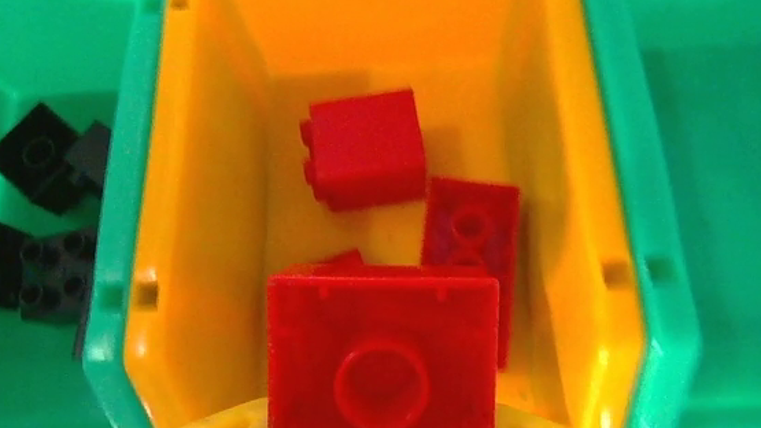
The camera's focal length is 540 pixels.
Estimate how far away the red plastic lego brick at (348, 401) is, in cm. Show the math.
Actual span: about 2.7 cm
Edges: (268, 401), (494, 401)
Span in pixels = 494 - 268 = 226 px
Depth = focal length * actual span / span in pixels = 540 * 2.7 / 226 = 6.5 cm
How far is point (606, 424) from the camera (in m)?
0.134
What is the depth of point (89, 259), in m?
0.199
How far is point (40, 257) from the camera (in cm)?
19.7
